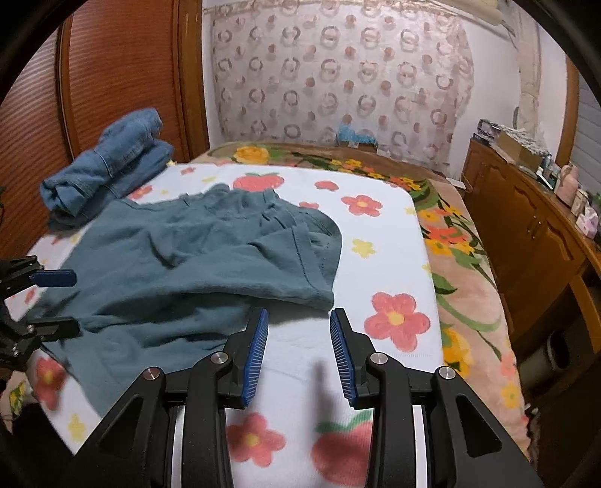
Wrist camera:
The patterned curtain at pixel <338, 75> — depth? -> 55.2 in.
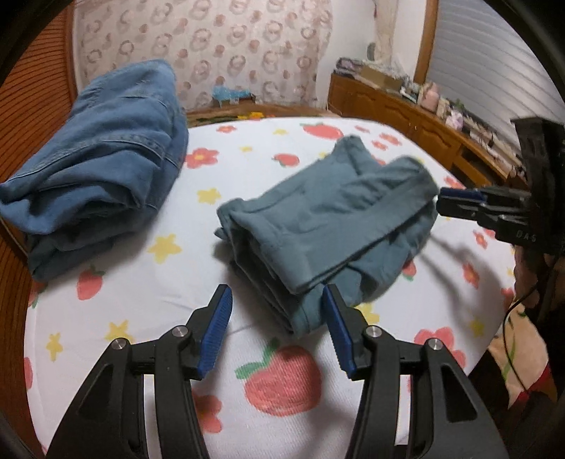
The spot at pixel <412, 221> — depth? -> 6.8 in.
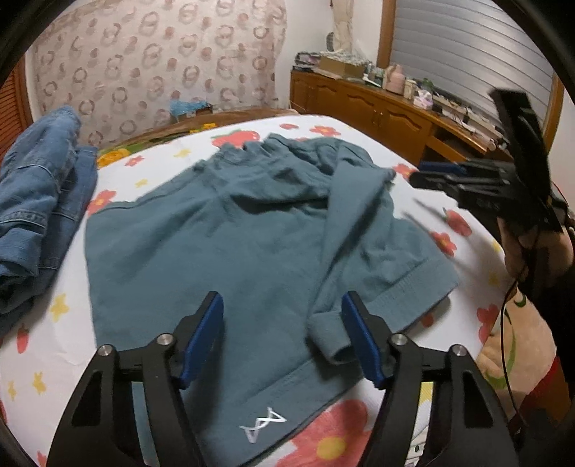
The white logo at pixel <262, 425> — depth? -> 3.4 in.
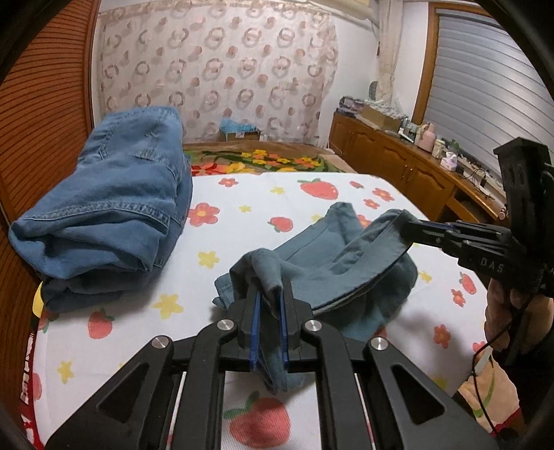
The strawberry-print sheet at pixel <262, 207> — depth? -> 12.8 in.
